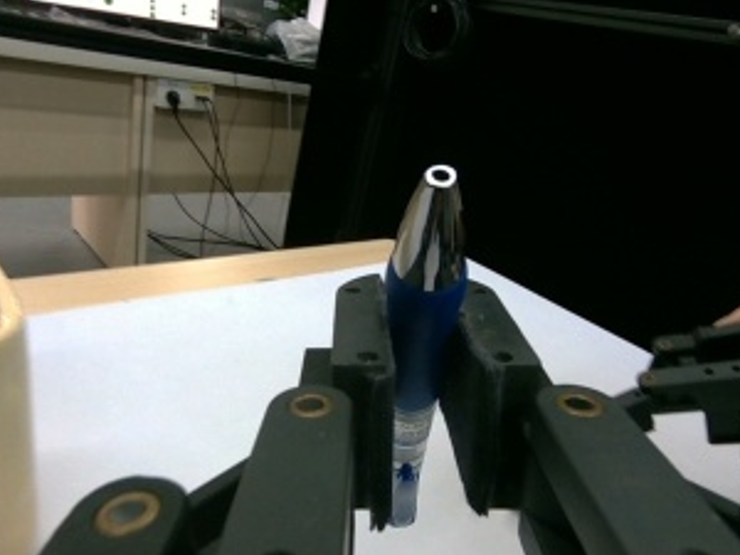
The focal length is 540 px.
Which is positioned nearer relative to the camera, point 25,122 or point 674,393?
point 674,393

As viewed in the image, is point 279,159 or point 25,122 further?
point 279,159

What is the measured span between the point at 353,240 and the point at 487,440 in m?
1.452

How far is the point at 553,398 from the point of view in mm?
74

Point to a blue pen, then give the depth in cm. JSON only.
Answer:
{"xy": [425, 321], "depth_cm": 8.9}

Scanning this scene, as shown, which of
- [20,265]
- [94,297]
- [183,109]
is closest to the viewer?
[94,297]

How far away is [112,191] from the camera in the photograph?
1573mm

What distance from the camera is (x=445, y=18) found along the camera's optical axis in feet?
4.117

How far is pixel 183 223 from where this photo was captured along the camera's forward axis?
6.907ft

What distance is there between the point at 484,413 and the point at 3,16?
3.523ft

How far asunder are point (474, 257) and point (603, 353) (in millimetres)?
873

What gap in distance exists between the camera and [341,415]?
70mm

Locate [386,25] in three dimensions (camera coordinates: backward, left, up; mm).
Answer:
(-1345, -40, 630)

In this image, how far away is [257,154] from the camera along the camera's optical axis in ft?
5.876

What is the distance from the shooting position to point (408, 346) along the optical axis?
0.306ft

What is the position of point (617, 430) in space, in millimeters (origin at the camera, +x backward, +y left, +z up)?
(-66, -31, -19)

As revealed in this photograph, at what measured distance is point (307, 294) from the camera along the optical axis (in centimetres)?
47.8

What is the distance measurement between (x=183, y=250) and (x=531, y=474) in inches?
81.78
